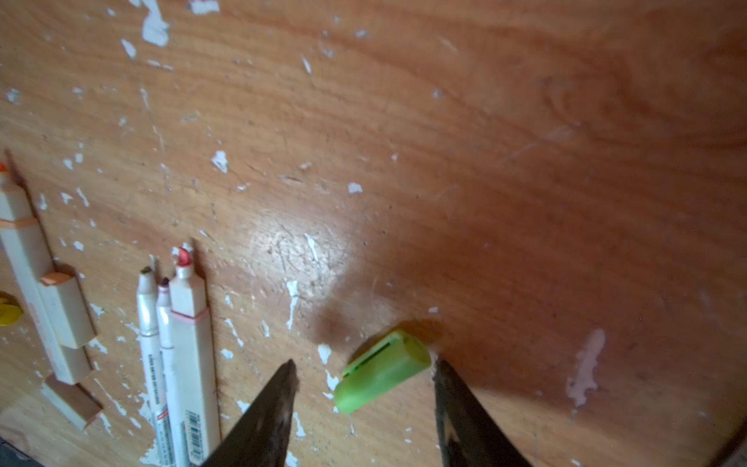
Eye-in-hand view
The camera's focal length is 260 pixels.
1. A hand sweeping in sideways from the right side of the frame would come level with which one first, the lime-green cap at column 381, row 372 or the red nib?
the lime-green cap
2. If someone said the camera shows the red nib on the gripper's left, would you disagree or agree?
agree
